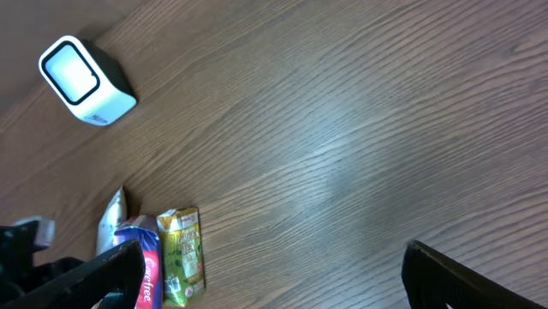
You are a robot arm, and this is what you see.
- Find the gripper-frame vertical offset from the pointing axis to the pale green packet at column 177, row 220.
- down 18.5 centimetres
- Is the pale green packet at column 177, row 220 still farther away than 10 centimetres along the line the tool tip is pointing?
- yes
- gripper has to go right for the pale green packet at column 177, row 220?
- no
